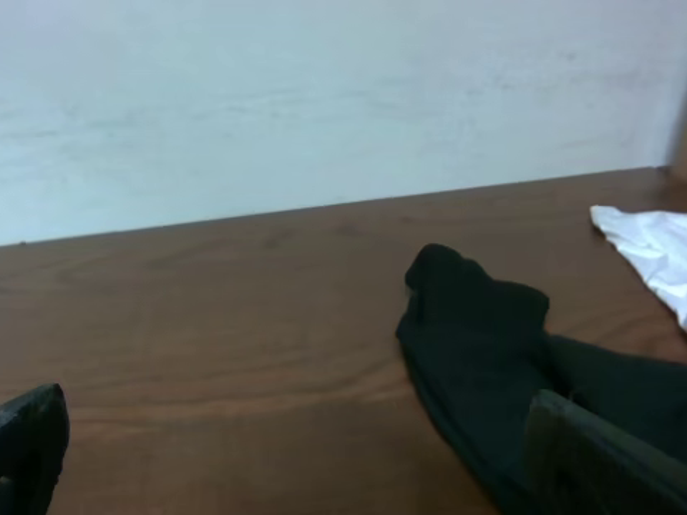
Estimate how far the black garment at [483, 355] sits to the left or right of the gripper tips.
Around 5 inches right.

What distance separates the black garment at [483, 355] from the camera?
Close to 12 inches.

